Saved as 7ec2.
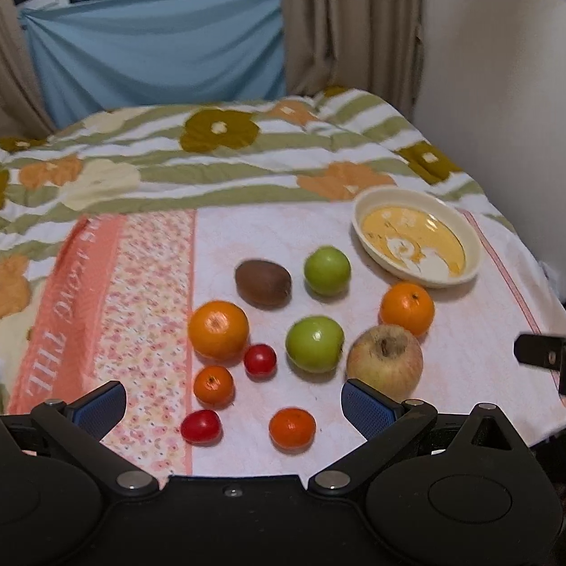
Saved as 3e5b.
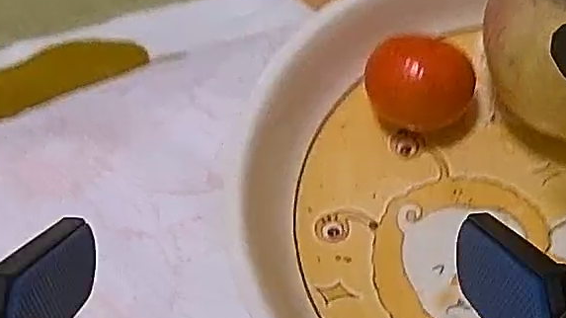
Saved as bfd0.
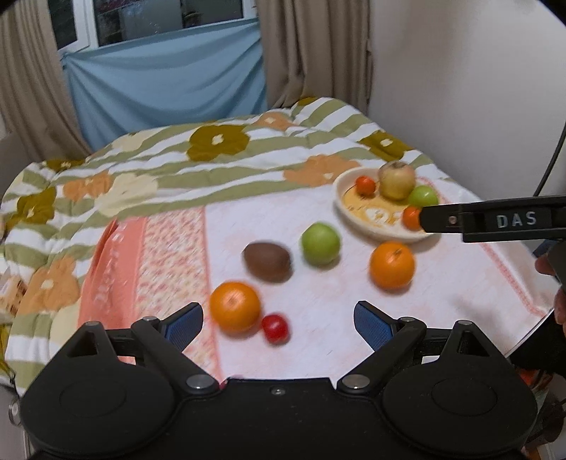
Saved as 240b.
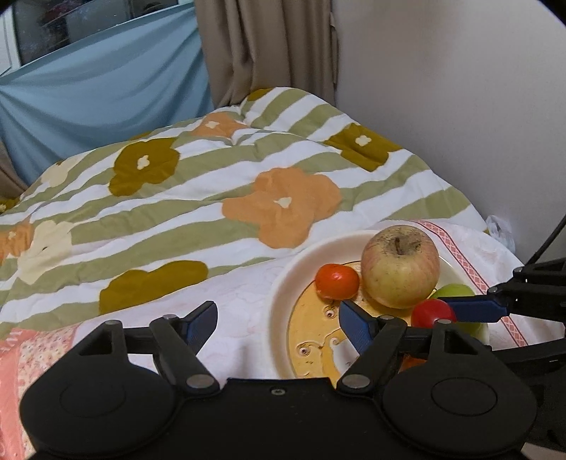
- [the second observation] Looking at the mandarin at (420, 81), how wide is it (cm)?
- 3.8 centimeters
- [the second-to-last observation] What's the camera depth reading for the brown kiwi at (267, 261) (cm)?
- 31.9 centimeters
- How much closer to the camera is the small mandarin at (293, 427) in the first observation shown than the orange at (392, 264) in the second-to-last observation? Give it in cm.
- 3.8 centimeters
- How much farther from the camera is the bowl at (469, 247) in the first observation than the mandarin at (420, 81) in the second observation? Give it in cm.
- 13.8 centimeters
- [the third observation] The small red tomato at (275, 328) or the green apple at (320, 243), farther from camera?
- the green apple
